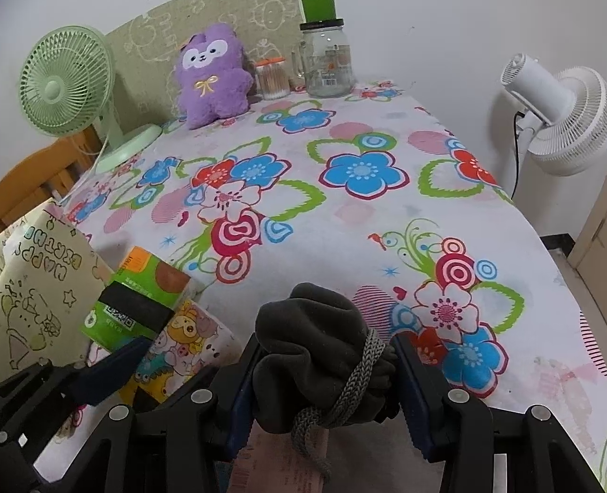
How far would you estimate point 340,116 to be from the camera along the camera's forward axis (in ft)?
1.23

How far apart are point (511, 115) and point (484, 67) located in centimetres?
16.5

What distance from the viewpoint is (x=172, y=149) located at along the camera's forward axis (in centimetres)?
43.2

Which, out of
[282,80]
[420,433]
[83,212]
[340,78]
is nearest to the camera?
[420,433]

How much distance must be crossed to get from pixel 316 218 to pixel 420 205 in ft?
0.27

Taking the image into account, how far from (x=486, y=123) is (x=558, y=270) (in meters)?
0.64

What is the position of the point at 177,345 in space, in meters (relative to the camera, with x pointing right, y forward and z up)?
(-0.069, 0.138, -0.051)

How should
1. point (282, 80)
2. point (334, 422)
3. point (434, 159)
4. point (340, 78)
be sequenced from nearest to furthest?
point (334, 422) < point (434, 159) < point (340, 78) < point (282, 80)

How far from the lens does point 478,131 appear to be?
613mm

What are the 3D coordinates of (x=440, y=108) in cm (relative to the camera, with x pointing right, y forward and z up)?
(31.8, 58.4, 34.0)

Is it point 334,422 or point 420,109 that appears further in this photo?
point 420,109

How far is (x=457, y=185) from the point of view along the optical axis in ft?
0.74

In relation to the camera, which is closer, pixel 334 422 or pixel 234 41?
pixel 334 422

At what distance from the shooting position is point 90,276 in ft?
0.64

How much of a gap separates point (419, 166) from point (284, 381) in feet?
0.78

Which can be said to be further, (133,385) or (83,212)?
(83,212)

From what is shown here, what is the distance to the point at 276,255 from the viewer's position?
8.05 inches

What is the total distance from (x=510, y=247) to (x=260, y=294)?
17.8 centimetres

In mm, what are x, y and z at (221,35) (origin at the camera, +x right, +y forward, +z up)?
(-166, 433, 408)

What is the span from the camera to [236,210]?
9.81 inches

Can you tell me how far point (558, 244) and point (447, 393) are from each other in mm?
1380

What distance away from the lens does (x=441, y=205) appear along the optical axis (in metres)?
0.21

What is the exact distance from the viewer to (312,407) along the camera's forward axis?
3.48 inches
